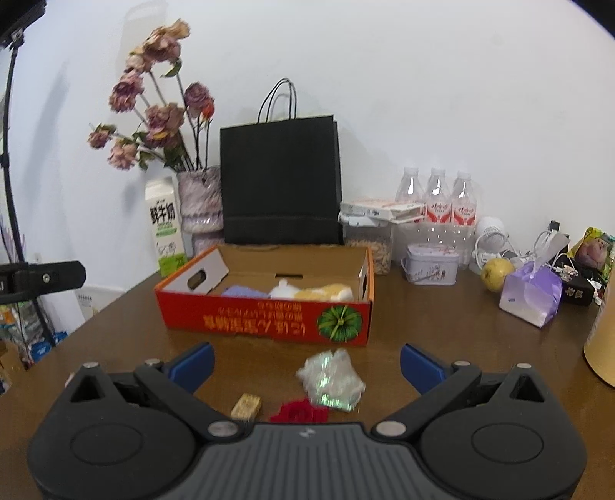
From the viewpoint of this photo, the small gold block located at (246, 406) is 27 cm away.
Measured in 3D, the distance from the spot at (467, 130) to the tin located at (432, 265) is 33 cm.
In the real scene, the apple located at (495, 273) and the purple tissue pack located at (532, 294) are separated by 10 cm, point to point.
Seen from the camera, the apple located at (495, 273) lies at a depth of 46 cm.
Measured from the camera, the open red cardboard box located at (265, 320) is 38 cm away.
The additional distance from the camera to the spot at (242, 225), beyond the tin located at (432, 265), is 8 cm.
